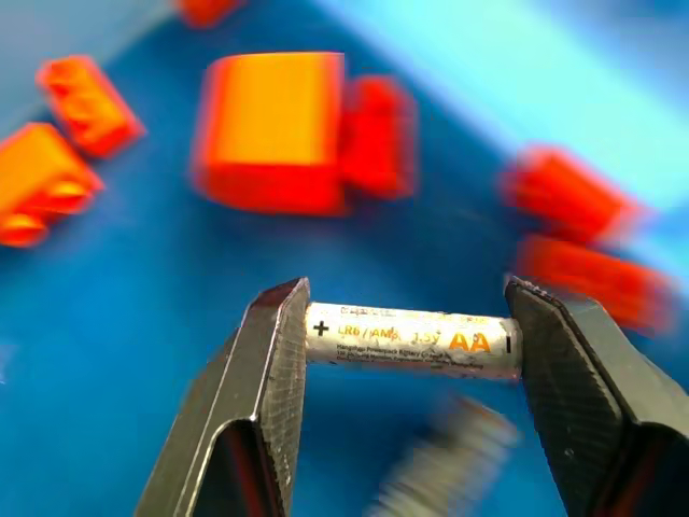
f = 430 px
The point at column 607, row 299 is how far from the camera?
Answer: 12.1 cm.
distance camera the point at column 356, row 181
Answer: Close to 13.4 cm.
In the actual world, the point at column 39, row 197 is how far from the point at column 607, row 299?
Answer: roughly 17.7 cm
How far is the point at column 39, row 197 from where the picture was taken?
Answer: It's 13.6 cm away.
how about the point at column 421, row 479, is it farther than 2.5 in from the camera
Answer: Yes.
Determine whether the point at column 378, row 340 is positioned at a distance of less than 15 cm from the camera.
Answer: Yes.
